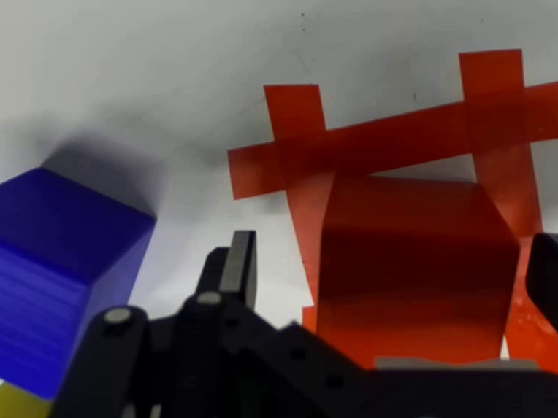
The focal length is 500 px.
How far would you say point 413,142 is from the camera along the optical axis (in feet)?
0.543

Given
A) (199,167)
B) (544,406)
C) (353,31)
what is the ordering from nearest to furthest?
1. (544,406)
2. (353,31)
3. (199,167)

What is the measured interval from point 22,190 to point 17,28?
5.7cm

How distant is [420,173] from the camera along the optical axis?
169mm

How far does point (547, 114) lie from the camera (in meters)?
0.155

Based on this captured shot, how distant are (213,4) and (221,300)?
99 millimetres

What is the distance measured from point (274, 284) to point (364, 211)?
6.8 centimetres

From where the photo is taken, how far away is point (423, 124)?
6.41 inches

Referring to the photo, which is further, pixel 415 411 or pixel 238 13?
pixel 238 13

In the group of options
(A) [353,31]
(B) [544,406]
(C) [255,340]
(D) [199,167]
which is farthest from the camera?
(D) [199,167]

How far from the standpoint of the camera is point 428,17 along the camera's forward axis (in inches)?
5.95

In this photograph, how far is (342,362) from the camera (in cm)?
8.8

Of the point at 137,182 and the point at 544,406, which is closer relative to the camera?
the point at 544,406

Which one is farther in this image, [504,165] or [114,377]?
[504,165]

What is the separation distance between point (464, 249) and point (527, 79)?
0.067m

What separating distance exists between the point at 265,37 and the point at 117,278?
0.311 feet

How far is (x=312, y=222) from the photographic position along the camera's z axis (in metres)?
0.182

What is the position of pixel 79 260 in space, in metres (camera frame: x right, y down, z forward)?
(-0.060, 0.016, 0.154)

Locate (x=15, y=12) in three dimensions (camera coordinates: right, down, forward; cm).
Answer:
(-9.1, -6.8, 17.2)

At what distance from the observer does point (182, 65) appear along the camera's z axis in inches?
6.67

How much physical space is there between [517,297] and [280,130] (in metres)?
0.104

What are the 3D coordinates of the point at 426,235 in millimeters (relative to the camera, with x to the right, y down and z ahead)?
(37, 7, 123)

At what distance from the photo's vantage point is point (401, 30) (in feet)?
0.504
